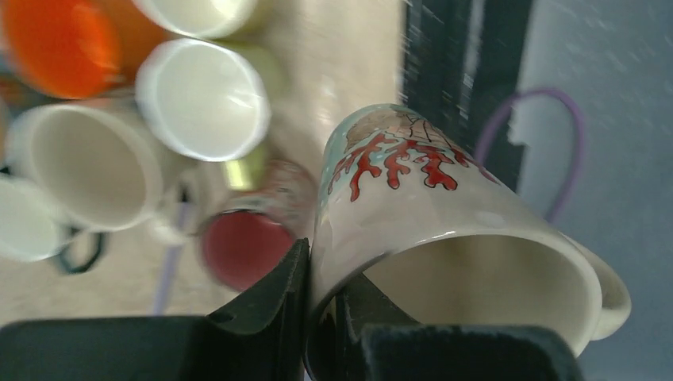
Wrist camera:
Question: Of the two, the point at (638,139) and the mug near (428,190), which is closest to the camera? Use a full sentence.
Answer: From the camera's viewpoint, the closer of the point at (638,139) and the mug near (428,190) is the mug near (428,190).

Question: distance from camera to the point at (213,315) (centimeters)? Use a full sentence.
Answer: Relative to the camera, the point at (213,315) sits at a depth of 7.3 cm.

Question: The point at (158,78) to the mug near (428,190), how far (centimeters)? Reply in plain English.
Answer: Straight-line distance, the point at (158,78) to the mug near (428,190): 20.9 cm.

